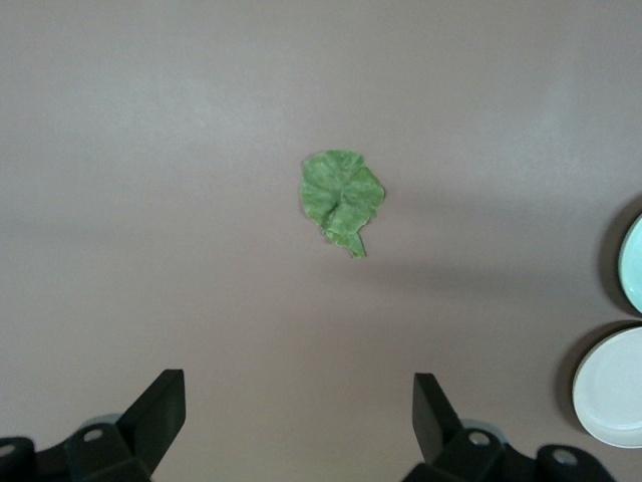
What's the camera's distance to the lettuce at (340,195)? Approx. 520 mm
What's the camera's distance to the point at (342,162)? Approx. 514 mm
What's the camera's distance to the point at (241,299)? Approx. 561 mm
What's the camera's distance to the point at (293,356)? Approx. 580 mm
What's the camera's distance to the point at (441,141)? Approx. 512 mm
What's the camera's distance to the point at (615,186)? Approx. 524 mm
